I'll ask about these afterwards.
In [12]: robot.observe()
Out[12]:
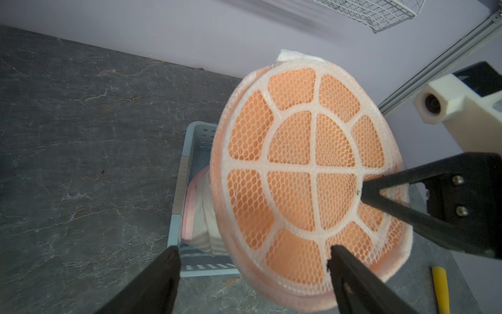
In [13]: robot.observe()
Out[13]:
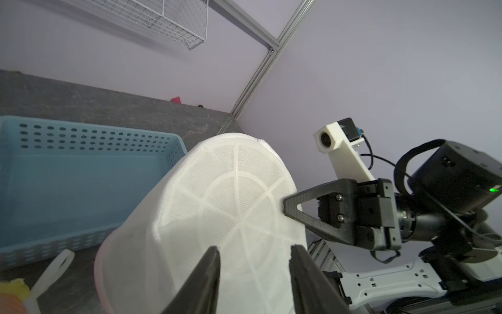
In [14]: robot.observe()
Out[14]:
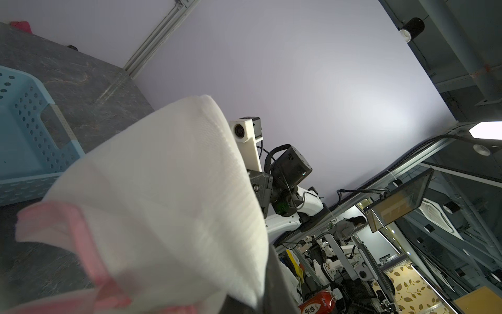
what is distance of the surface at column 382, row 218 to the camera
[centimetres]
about 66.8 cm
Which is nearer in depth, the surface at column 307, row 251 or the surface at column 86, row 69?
the surface at column 86, row 69
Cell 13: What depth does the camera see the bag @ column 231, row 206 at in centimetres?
about 15.5 cm
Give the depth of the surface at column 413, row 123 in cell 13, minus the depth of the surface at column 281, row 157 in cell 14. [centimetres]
23.9 cm
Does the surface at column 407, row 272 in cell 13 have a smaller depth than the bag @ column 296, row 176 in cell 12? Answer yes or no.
no
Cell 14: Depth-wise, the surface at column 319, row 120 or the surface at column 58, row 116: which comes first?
the surface at column 58, row 116
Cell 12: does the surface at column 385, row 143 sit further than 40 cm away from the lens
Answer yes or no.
no
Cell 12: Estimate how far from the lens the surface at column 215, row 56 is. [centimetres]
about 46.3 cm
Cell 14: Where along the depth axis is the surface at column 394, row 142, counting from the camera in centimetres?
about 68.7 cm
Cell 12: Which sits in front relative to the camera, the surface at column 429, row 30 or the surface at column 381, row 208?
the surface at column 381, row 208
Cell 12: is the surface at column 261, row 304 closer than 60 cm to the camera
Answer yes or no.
yes
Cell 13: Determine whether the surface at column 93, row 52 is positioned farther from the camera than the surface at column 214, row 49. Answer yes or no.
no
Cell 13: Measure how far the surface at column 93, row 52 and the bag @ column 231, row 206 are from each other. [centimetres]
about 59.7 cm
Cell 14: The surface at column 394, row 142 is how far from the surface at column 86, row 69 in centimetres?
about 111.5 cm
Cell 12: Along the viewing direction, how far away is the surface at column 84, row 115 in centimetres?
about 32.1 cm
